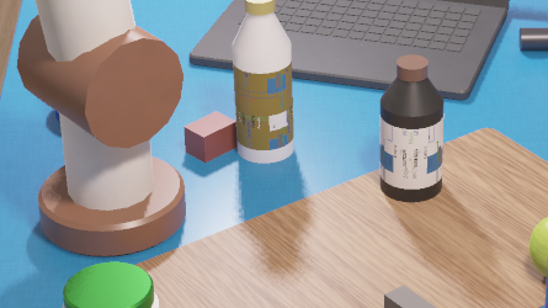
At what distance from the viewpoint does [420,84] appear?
1495mm

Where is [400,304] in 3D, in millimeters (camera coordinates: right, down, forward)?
(106, 126, 1345)

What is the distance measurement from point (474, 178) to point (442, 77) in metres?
0.192

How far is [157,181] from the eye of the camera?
152.6 centimetres

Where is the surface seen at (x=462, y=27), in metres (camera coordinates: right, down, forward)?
(0.216, -0.145, 1.832)

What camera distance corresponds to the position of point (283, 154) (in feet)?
5.308

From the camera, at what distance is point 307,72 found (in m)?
1.756

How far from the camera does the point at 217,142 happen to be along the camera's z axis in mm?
1621

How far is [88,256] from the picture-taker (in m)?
1.485

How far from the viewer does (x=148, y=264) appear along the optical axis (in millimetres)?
1469

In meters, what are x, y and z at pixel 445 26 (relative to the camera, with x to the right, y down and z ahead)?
(0.197, -0.147, 1.837)

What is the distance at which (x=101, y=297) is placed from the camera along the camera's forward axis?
1241 mm

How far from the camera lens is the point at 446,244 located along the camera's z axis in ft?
4.851
